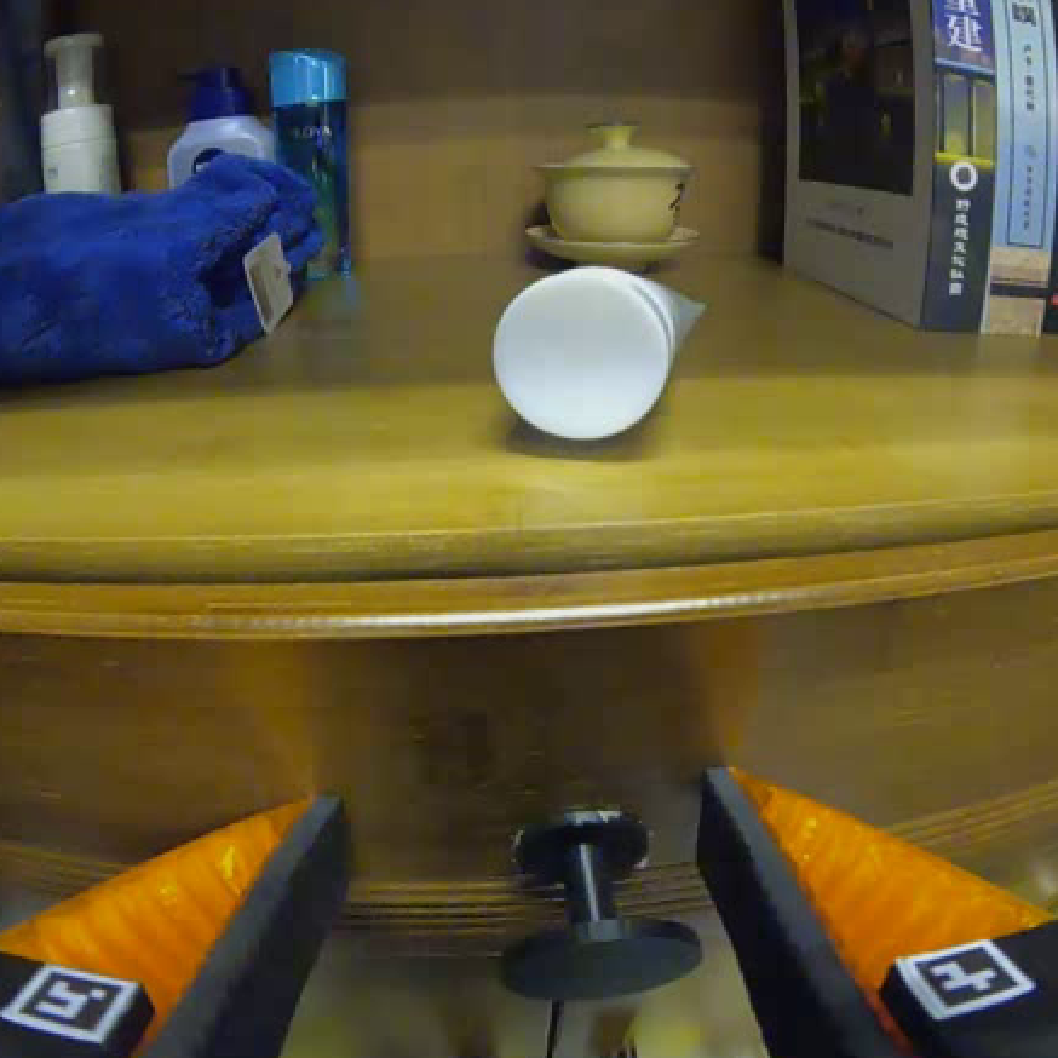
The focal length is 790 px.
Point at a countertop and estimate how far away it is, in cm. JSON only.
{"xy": [296, 480], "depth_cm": 15.6}
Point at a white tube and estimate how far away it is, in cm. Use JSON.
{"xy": [594, 349], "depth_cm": 15.5}
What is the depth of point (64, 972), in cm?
6.6
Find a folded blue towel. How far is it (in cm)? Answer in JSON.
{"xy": [66, 289], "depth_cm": 21.7}
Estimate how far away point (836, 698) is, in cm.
13.5
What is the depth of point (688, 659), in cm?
12.7
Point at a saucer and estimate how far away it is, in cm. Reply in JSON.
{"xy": [611, 250], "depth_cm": 37.1}
